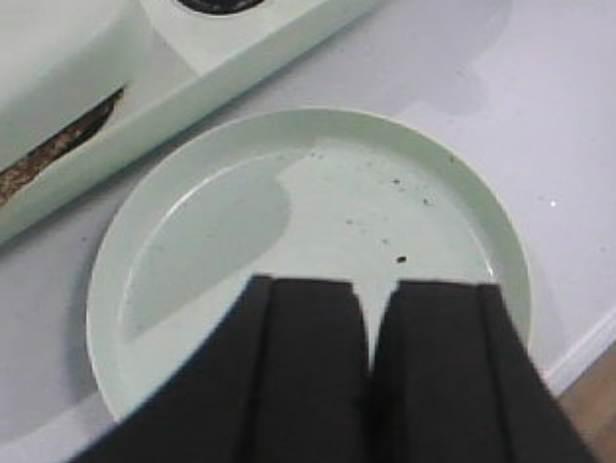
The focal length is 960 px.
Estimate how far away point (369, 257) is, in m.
0.430
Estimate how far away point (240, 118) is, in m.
0.447
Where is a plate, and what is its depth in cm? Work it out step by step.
Position in the image: (346, 195)
Edges: (91, 285), (500, 205)
Apparent size = sqrt((500 - 91)^2 + (285 - 205)^2) = 417 px
True size: about 18.0 cm
Depth = focal length * true size / apparent size = 960 * 18.0 / 417 = 41.4 cm
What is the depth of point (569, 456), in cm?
8.2
